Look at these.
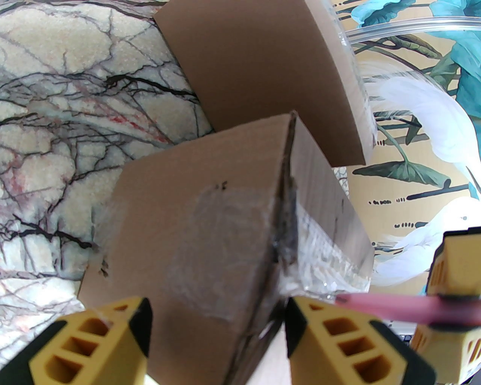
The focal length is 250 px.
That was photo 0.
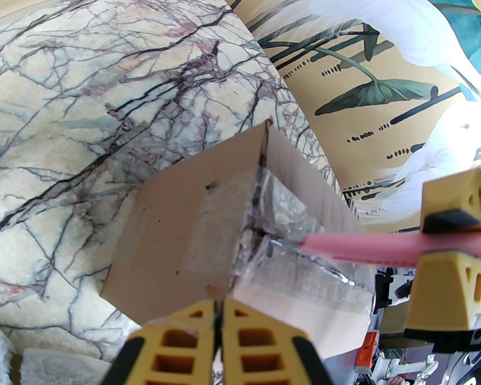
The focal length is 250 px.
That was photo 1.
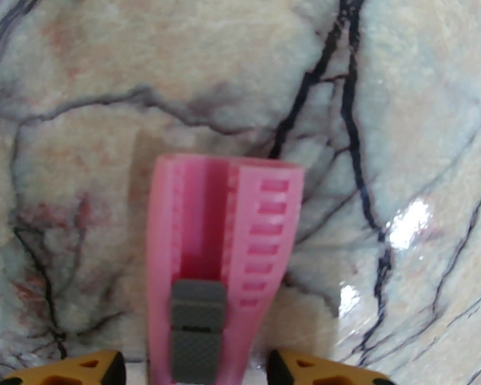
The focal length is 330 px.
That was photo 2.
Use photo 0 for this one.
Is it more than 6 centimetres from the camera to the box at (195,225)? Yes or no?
yes
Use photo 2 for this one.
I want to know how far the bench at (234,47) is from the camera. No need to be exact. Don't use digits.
seven centimetres
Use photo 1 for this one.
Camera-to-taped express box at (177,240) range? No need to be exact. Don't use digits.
fourteen centimetres
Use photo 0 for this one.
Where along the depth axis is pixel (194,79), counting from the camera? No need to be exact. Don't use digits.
twenty-six centimetres
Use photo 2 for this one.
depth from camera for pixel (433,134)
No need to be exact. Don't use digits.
eight centimetres
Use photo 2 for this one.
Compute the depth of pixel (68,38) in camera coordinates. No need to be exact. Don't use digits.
seven centimetres
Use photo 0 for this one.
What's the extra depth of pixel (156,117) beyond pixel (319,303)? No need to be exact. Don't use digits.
sixteen centimetres
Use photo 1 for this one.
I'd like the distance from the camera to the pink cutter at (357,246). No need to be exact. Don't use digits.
eight centimetres
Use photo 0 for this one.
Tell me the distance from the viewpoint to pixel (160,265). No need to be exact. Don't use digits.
twelve centimetres
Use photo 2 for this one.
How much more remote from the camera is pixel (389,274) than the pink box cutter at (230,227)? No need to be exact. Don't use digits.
two centimetres
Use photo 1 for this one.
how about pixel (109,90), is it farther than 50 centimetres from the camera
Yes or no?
no
